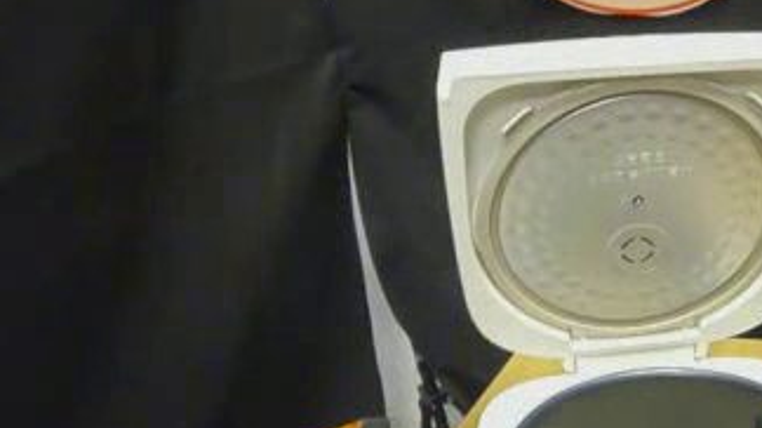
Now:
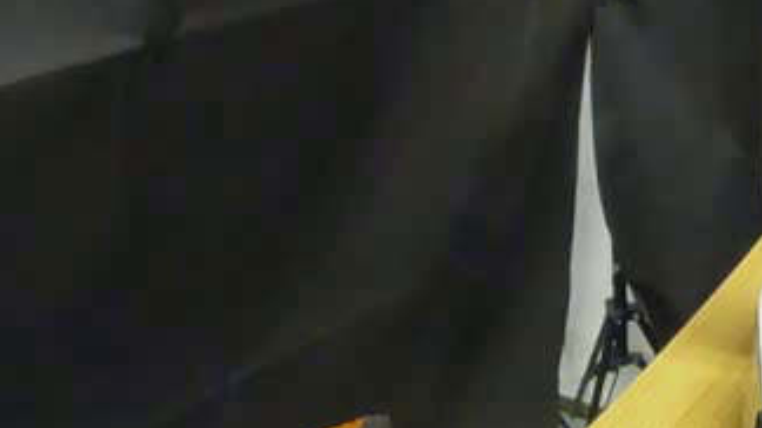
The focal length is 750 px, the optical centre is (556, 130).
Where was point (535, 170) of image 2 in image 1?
[316, 276]
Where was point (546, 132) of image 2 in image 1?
[320, 238]
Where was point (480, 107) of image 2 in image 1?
[240, 224]
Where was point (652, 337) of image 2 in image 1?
[470, 414]
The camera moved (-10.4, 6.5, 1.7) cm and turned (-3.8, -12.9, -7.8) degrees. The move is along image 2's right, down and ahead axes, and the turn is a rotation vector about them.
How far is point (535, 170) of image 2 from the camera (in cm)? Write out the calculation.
Same point in image 1: (316, 276)
Lens distortion: too large to triangulate
Depth: about 103.7 cm
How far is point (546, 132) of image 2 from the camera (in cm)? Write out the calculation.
Same point in image 1: (320, 238)
Lens distortion: too large to triangulate
Depth: about 104.1 cm
